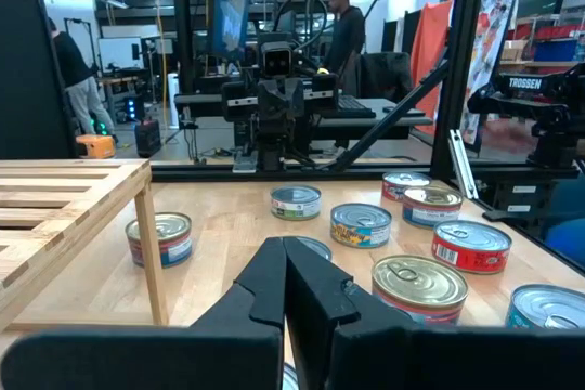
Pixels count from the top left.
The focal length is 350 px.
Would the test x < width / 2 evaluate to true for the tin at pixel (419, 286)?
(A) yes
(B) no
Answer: (B)
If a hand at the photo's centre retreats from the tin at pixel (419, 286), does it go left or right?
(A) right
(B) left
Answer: (B)
